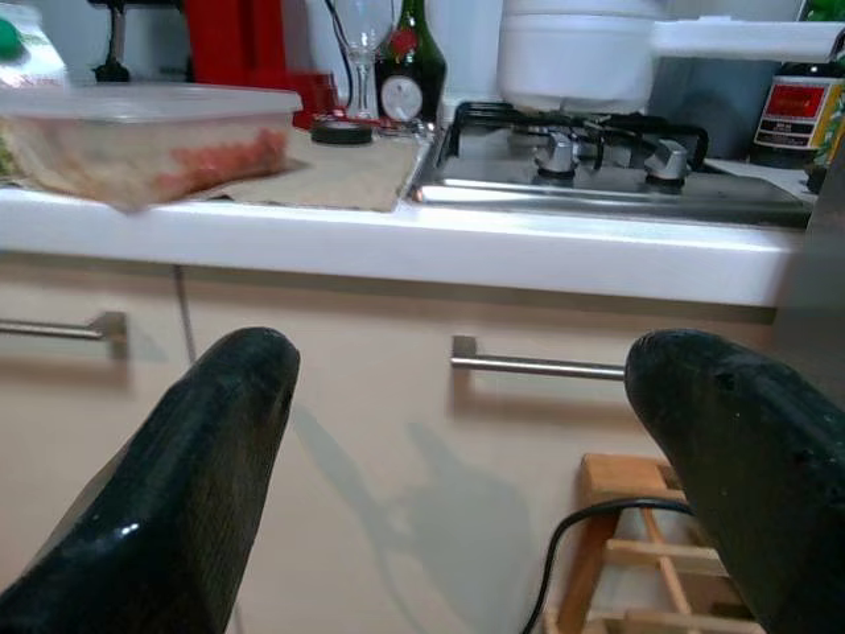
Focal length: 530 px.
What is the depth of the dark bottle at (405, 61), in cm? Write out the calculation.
Real span ≈ 9.2 cm
Opposite edges: (376, 61), (444, 61)
Span in pixels = 444 − 376 = 68 px
Depth = focal length × real span ÷ span in pixels = 530 × 9.2 ÷ 68 = 71.7 cm
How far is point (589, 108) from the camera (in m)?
0.606
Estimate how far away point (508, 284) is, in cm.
33.0
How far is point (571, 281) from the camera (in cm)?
32.6
